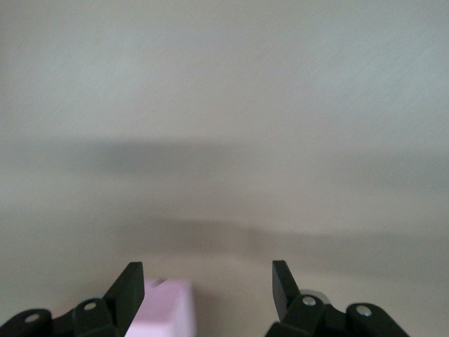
The pink block is positioned to the gripper's left.
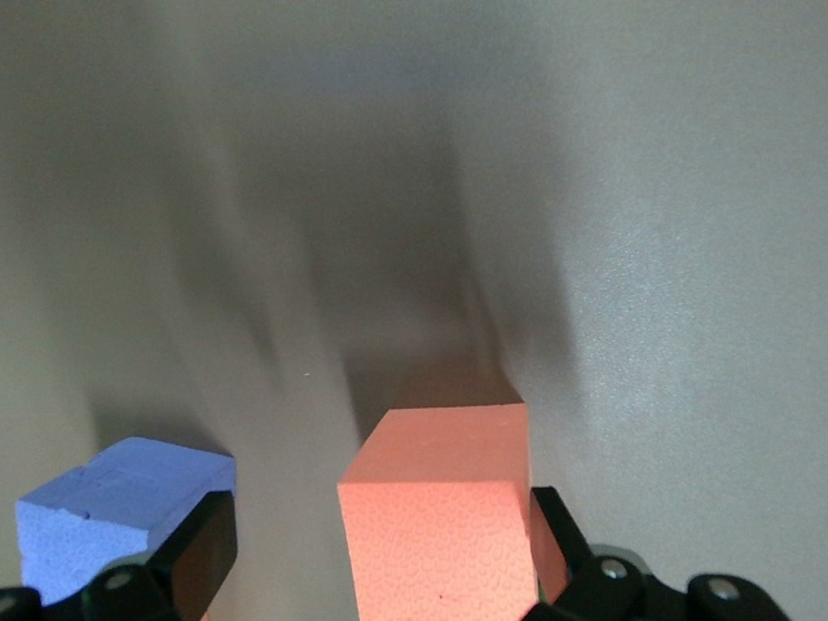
The orange block at column 435, row 488 is positioned to the gripper's right.
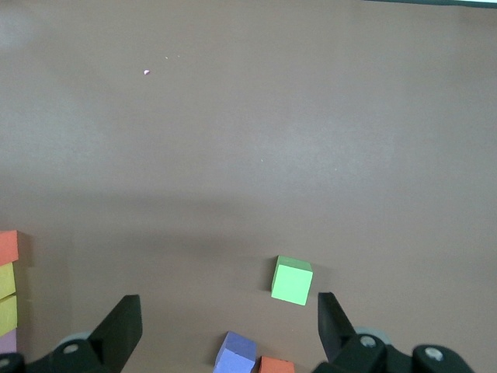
The green cube is positioned to the gripper's right.
